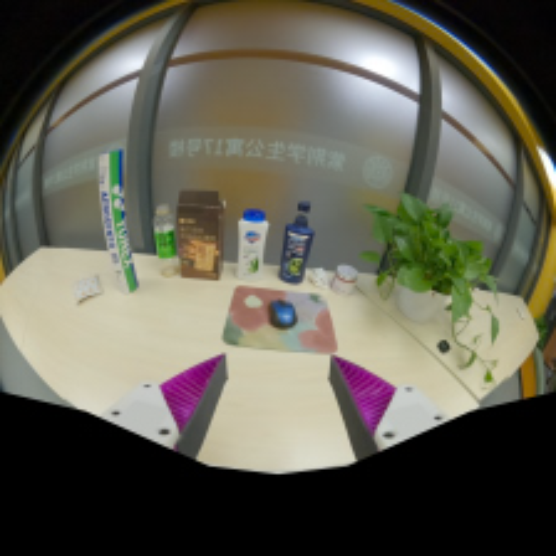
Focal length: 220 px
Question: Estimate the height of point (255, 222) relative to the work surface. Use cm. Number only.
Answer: 18.0

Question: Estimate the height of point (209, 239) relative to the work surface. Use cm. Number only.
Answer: 13.0

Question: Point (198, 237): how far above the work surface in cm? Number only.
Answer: 13.4

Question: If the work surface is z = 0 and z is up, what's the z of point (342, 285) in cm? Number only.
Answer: 3.7

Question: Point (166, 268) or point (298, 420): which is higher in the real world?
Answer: point (166, 268)

